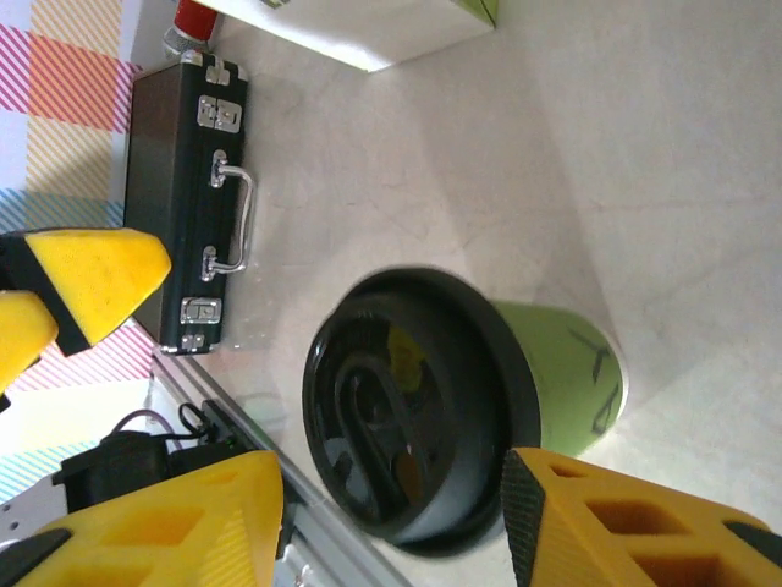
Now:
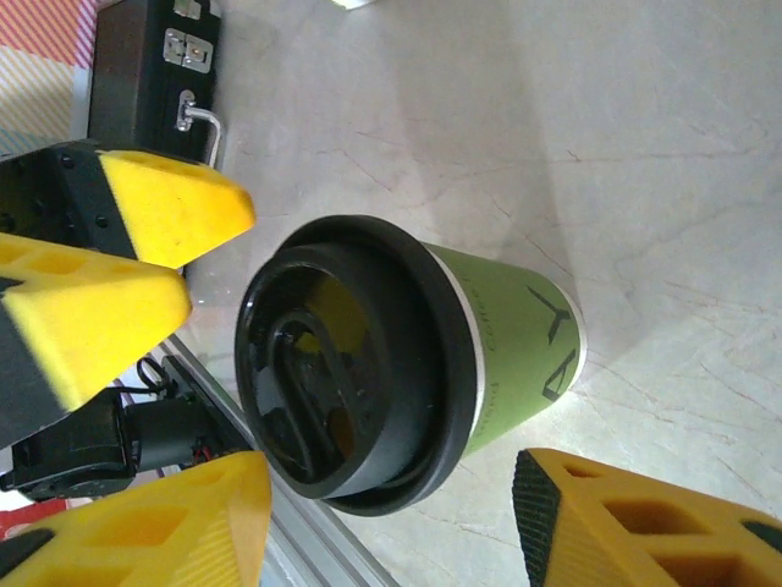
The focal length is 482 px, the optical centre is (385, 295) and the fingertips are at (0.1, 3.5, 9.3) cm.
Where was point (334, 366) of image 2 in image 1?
[399, 410]
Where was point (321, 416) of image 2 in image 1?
[387, 460]
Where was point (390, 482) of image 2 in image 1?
[457, 527]
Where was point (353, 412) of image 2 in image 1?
[418, 456]
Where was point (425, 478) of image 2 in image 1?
[490, 522]
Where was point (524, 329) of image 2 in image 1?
[570, 370]
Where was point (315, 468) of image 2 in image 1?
[382, 511]
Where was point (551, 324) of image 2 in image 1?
[594, 364]
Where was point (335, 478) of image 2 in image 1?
[401, 521]
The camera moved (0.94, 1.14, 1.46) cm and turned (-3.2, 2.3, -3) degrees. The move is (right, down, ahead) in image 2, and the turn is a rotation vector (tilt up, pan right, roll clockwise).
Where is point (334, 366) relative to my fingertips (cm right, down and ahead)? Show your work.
Same point in image 1: (399, 410)
Lens distortion: small
Without the rotation = (399, 410) rotated by (3.2, -2.3, 3) degrees = (374, 382)
Disparity in x = 374 − 334 = 40 px
Pixels from centre = 374 − 385 = -11 px
Depth = (focal length × move right − pixels from centre × move ahead) ÷ disparity = (482 × 0.94 − (-11) × 1.46) ÷ 40 = (453.08 − (-16.06)) ÷ 40 = 469.14 ÷ 40 = 11.7 cm
Right of the camera = (x − centre x) × depth ÷ focal length = (334 − 385) × 11.7 ÷ 482 = -1.2 cm
Down from the camera = (y − centre y) × depth ÷ focal length = (366 − 295) × 11.7 ÷ 482 = 1.7 cm
From the fingertips = (right, down, depth) − fingertips = (-1.2, 1.7, 11.7) − (0.1, 3.5, 9.3) = (-1.3, -1.8, 2.4) cm
Would the fingertips close on that exact spot? no
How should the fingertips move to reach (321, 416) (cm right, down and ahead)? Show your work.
Same point in image 1: (387, 460)
Lens distortion: small
Without the rotation = (387, 460) rotated by (3.2, -2.3, 3) degrees = (360, 430)
Disparity in x = 360 − 321 = 39 px
Pixels from centre = 360 − 385 = -25 px
Depth = (focal length × move right − pixels from centre × move ahead) ÷ disparity = (482 × 0.94 − (-25) × 1.46) ÷ 39 = (453.08 − (-36.5)) ÷ 39 = 489.58 ÷ 39 = 12.6 cm
Right of the camera = (x − centre x) × depth ÷ focal length = (321 − 385) × 12.6 ÷ 482 = -1.7 cm
Down from the camera = (y − centre y) × depth ÷ focal length = (416 − 295) × 12.6 ÷ 482 = 3.2 cm
From the fingertips = (right, down, depth) − fingertips = (-1.7, 3.2, 12.6) − (0.1, 3.5, 9.3) = (-1.8, -0.3, 3.3) cm
Would the fingertips close on that exact spot? no
